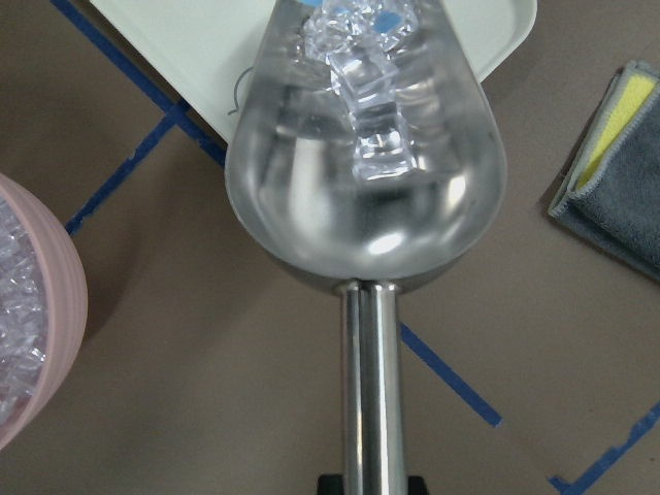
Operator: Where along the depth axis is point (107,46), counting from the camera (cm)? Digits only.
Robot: 34.9
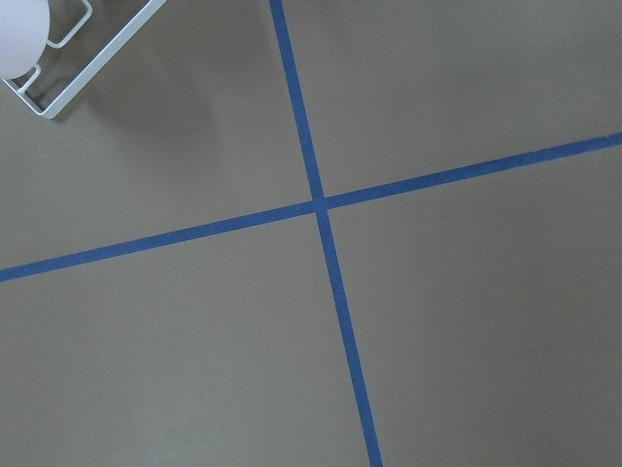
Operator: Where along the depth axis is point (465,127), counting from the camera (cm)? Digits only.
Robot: 36.3
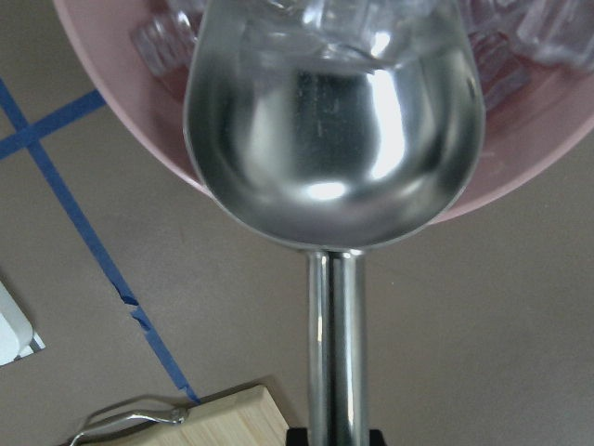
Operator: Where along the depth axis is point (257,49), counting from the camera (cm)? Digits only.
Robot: 14.7
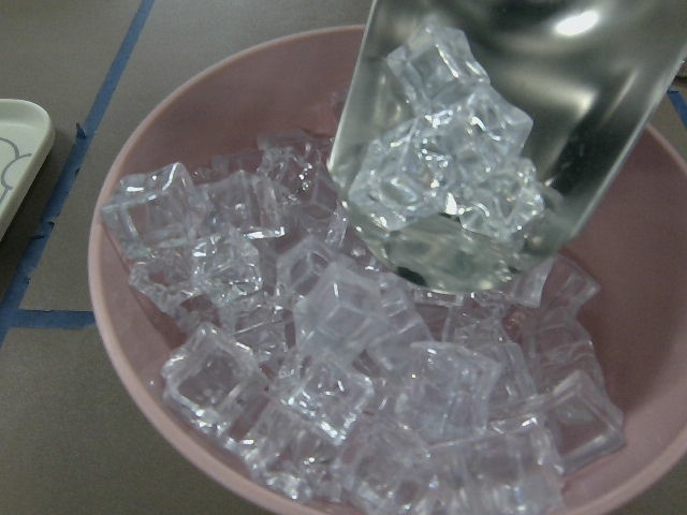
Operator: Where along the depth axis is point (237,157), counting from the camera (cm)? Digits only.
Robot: 21.5
